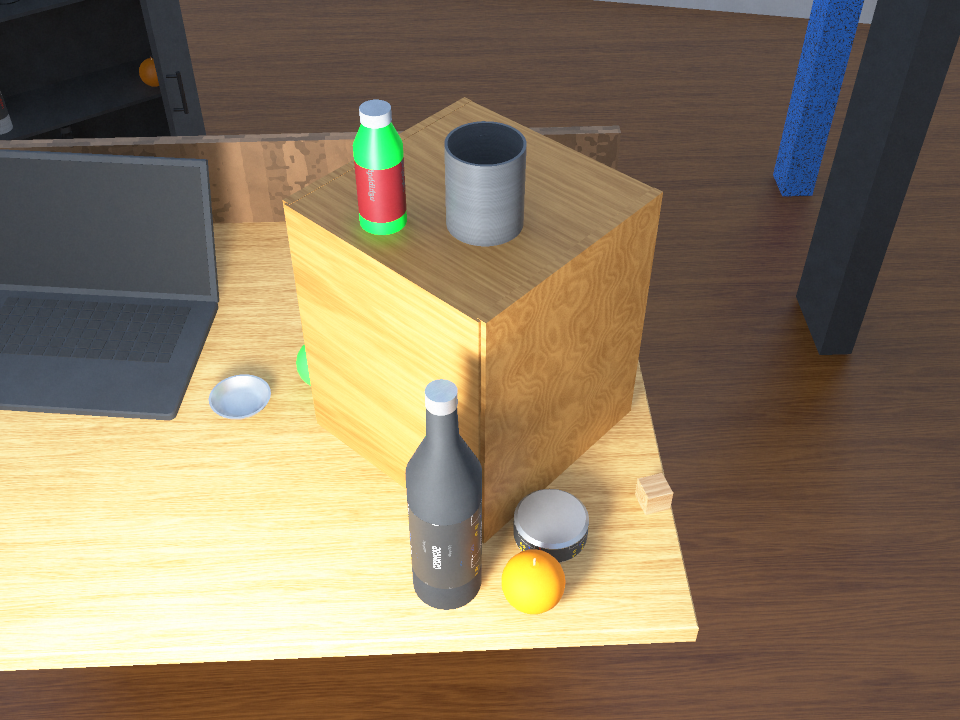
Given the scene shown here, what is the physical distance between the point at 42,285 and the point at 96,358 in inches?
6.98

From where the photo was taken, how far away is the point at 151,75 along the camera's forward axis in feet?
9.482

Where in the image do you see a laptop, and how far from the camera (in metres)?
(103,282), 1.499 metres

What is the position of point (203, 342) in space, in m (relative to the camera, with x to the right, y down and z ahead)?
(-0.375, -0.024, 1.447)

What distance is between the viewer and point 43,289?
151.2cm

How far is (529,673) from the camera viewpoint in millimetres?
2017

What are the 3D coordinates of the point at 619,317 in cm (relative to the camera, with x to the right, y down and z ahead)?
(15.7, -4.8, 120.2)

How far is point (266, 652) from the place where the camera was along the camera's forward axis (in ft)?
3.715

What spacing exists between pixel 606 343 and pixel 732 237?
74.48 inches

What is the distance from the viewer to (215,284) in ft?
4.883

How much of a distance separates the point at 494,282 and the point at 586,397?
0.882ft

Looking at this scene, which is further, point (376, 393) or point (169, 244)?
point (169, 244)

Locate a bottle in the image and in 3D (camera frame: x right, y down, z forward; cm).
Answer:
[444, 506], at (-3.4, 14.1, 102.9)

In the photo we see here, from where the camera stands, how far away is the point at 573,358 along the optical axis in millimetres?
1161

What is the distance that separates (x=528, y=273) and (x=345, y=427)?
1.239ft

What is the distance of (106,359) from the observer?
1415 millimetres

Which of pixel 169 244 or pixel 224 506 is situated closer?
pixel 224 506

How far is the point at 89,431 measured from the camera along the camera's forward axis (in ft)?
4.394
